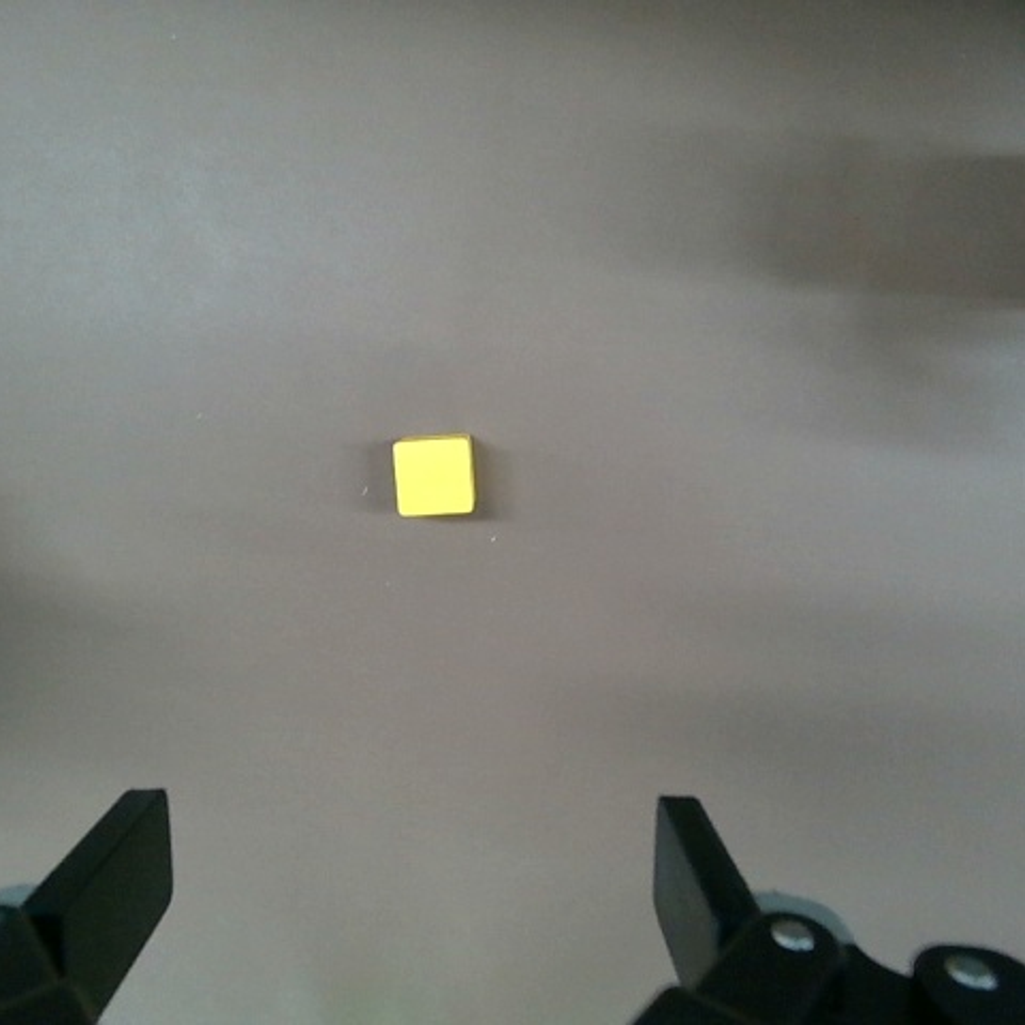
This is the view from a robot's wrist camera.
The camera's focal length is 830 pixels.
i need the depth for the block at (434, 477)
54.5 cm
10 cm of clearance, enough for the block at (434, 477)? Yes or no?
yes
